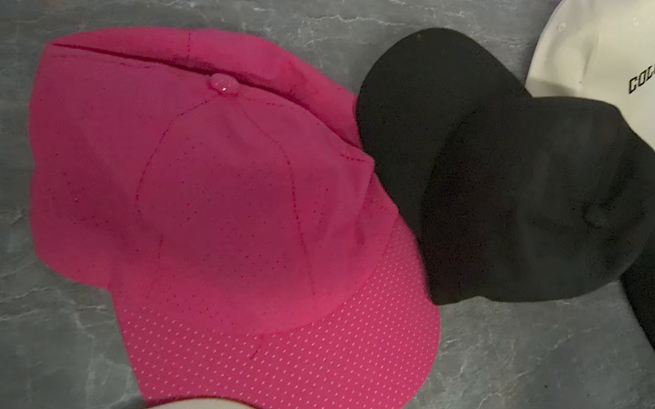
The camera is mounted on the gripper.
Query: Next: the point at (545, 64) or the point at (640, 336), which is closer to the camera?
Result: The point at (640, 336).
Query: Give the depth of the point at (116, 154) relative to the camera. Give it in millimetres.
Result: 242 millimeters.
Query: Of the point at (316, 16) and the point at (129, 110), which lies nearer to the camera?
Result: The point at (129, 110).
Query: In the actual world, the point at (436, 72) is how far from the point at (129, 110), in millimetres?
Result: 201 millimeters.
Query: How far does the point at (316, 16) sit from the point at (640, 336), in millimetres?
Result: 380 millimeters.
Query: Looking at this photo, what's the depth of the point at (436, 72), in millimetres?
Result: 321 millimeters.
